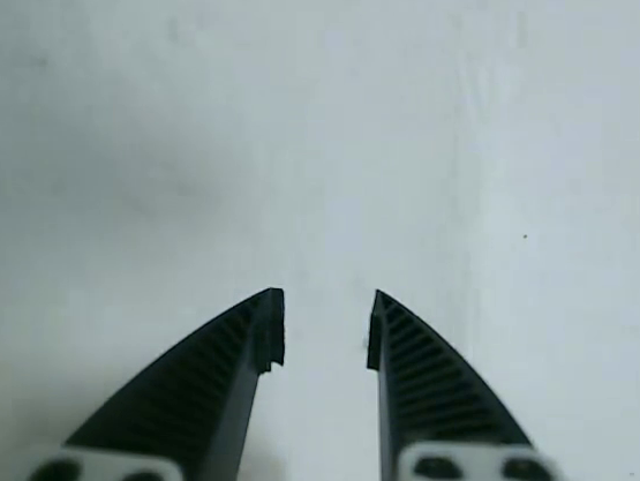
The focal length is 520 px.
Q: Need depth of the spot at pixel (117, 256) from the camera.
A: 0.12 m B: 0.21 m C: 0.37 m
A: B
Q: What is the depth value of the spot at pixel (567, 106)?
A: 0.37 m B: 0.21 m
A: B
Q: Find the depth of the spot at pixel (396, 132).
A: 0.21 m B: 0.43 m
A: A
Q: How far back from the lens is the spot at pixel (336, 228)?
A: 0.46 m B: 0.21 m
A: B
